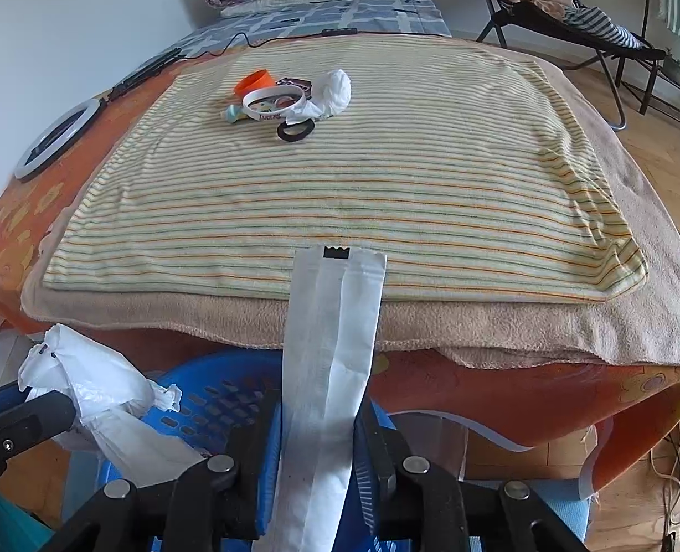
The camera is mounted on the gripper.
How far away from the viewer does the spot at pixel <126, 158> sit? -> 34 centimeters.
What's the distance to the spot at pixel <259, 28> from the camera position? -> 81 centimeters.
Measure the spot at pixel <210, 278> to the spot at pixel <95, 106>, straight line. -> 66 centimeters.
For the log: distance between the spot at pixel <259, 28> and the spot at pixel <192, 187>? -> 86 centimeters.
